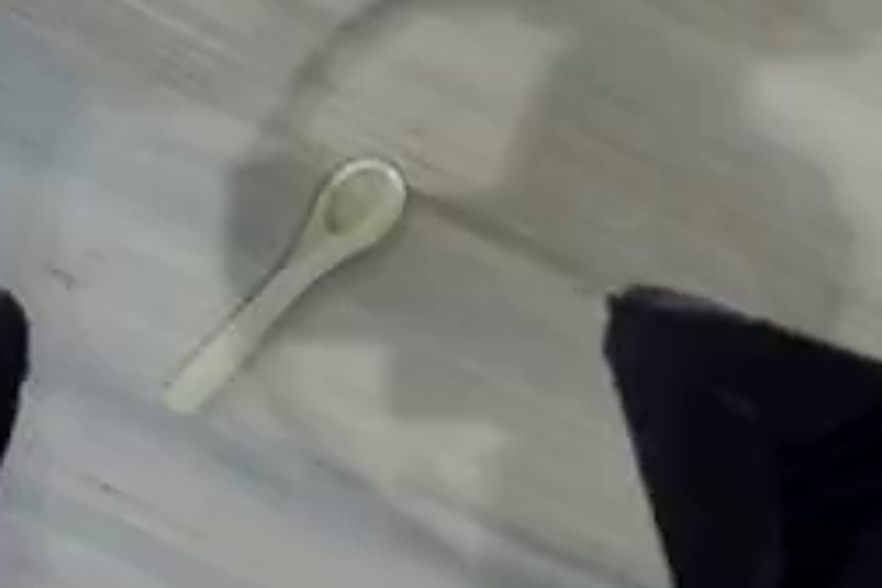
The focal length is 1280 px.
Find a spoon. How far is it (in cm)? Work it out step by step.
Pixel: (355, 215)
Edges: (165, 399), (395, 169)
Span in pixels = sqrt((395 - 165)**2 + (399 - 169)**2) = 325 px
True span ~ 11.2 cm
Depth = focal length * true span / span in pixels = 1280 * 11.2 / 325 = 44.1 cm
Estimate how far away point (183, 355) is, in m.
0.436
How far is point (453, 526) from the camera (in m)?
0.439
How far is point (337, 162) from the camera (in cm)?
42.0
